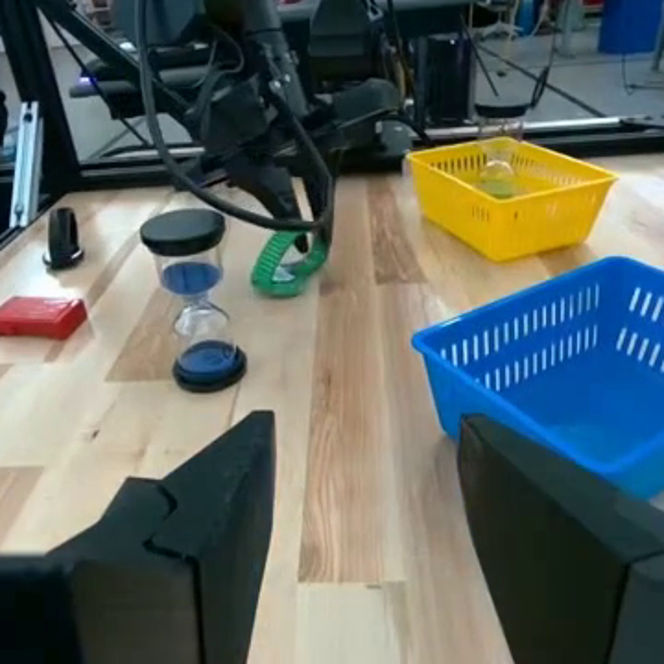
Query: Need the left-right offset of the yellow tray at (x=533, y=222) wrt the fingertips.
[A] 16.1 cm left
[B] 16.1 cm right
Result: B
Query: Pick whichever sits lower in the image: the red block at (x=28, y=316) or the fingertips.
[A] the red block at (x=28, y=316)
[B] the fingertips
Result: B
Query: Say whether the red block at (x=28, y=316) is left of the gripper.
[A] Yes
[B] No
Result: A
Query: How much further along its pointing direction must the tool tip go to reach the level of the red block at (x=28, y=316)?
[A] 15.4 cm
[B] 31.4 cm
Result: B
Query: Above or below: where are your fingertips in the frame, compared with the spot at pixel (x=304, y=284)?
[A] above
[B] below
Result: B
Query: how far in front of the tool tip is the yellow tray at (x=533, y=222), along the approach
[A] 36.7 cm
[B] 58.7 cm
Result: A
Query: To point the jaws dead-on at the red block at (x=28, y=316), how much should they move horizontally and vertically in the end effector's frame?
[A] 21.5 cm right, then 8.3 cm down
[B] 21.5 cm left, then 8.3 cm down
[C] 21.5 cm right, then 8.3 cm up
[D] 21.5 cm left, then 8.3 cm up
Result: B
